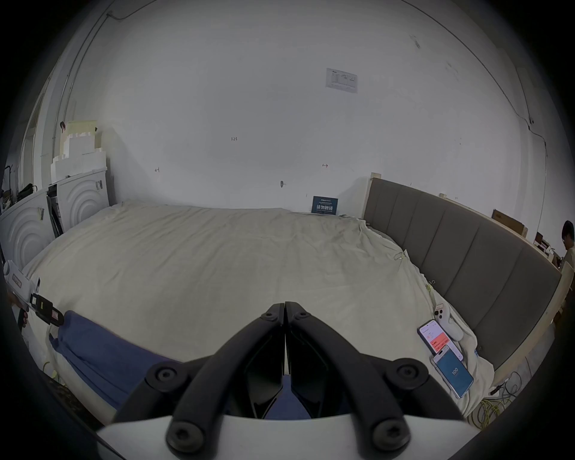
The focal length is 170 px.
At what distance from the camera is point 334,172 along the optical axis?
1.081 meters

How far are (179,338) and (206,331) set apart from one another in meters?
0.063

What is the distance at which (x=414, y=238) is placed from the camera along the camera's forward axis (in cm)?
56.8

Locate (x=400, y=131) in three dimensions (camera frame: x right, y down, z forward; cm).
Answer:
(83.4, -73.4, 94.2)

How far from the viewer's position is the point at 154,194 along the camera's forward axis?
108.1 centimetres

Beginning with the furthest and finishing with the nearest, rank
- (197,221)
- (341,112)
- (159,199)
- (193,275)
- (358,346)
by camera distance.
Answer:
(159,199) > (341,112) > (197,221) > (193,275) > (358,346)

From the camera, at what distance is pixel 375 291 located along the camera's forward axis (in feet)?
1.459

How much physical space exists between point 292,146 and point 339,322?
1008 millimetres

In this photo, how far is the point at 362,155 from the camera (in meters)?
1.032

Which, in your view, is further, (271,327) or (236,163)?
(236,163)

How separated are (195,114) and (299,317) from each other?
133.2 centimetres

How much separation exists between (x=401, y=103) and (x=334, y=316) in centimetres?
145.8

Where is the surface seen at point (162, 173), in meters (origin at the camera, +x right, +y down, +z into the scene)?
(-0.962, -0.439, 1.025)

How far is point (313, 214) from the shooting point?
111.2 cm

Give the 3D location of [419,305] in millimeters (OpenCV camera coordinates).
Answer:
(391, 225, 375)

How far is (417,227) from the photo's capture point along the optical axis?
560mm

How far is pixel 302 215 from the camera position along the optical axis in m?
1.050

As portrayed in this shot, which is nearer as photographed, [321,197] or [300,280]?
[300,280]

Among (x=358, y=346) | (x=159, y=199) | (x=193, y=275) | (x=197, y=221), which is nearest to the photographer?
(x=358, y=346)

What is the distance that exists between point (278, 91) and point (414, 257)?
1.193m

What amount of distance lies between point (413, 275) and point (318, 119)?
3.350ft

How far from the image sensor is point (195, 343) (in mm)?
265

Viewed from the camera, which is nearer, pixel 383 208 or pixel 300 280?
pixel 300 280
